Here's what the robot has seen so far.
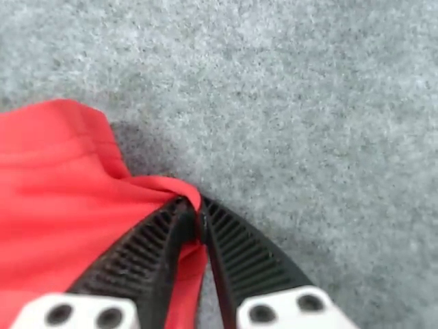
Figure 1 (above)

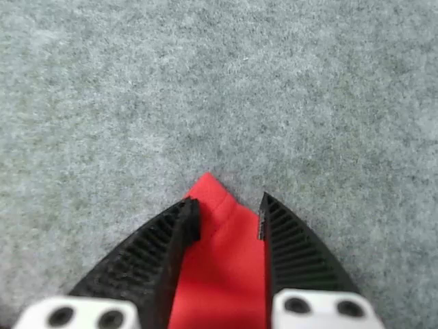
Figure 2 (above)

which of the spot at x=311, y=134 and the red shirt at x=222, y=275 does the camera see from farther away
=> the spot at x=311, y=134
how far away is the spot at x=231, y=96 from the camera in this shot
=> 5.8 inches
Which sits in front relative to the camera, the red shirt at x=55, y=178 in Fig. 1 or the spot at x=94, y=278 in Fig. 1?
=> the spot at x=94, y=278 in Fig. 1
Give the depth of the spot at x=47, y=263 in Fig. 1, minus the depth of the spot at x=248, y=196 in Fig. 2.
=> -1.0 inches
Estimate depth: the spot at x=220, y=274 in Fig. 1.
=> 3.6 inches
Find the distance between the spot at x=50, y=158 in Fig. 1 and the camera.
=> 4.6 inches
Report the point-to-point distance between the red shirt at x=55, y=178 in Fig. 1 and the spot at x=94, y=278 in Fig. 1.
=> 1.9 inches
